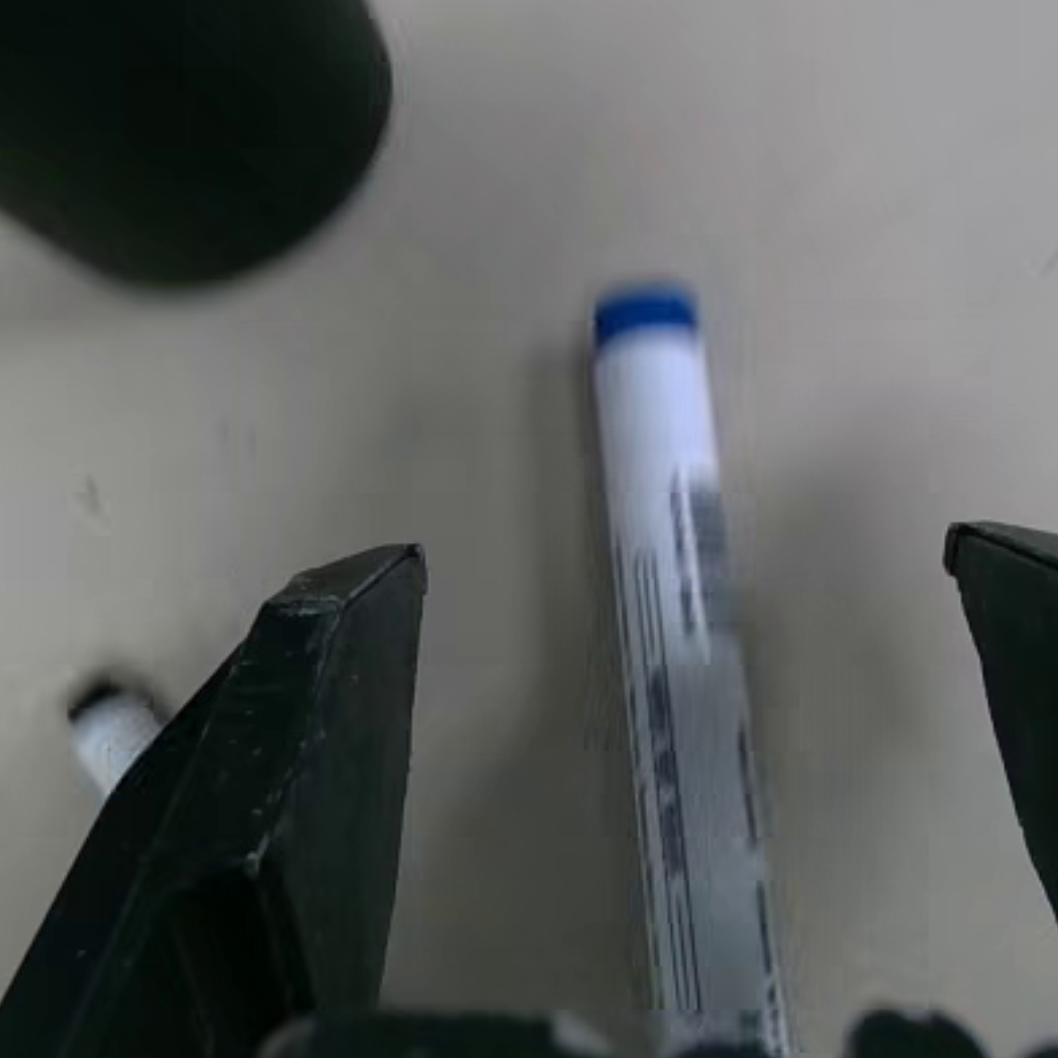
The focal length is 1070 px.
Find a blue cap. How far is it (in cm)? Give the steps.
Position in the image: (642, 308)
Edges: (596, 322), (694, 303)
Size in the image = √((694 − 596)² + (322 − 303)²) = 100 px
Real size ≈ 1.2 cm
Depth = focal length × real size / size in the image = 1070 × 1.2 / 100 = 12.8 cm
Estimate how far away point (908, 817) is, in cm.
10.7
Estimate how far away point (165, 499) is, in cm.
13.3
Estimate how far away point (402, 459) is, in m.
0.131
